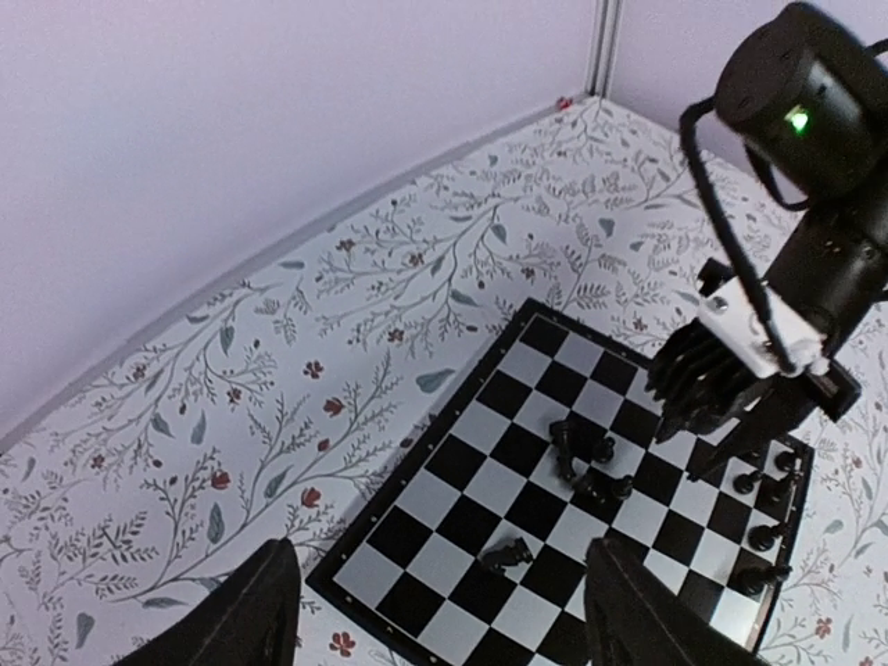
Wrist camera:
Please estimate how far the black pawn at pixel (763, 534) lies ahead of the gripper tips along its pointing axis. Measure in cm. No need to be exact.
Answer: Around 10 cm forward.
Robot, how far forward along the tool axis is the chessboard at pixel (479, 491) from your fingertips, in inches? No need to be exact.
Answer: Approximately 6 in.
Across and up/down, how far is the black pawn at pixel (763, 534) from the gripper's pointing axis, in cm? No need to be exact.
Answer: The alignment correction needed for the black pawn at pixel (763, 534) in gripper coordinates is 22 cm to the right and 15 cm down.
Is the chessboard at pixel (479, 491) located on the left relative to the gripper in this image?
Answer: no
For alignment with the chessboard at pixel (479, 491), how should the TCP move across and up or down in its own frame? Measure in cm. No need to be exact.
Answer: It's 2 cm to the right and 14 cm down in the gripper's frame.
